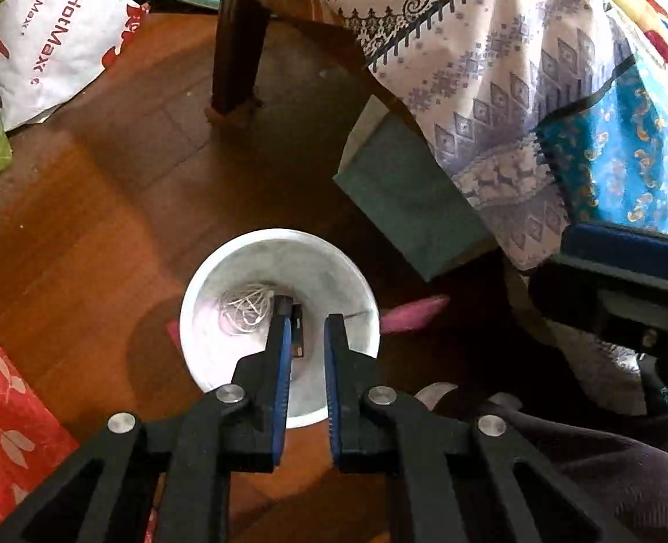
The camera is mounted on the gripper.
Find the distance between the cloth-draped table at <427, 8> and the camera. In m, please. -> 0.182 m
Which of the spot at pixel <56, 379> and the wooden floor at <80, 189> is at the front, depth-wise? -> the spot at pixel <56, 379>
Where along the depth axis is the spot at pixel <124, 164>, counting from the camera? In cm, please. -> 48.0 cm
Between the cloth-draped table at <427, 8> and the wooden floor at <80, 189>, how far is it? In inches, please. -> 21.2 in
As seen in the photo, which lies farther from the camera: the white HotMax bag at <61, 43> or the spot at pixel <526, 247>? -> the white HotMax bag at <61, 43>
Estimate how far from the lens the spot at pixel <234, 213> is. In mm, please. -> 528 mm
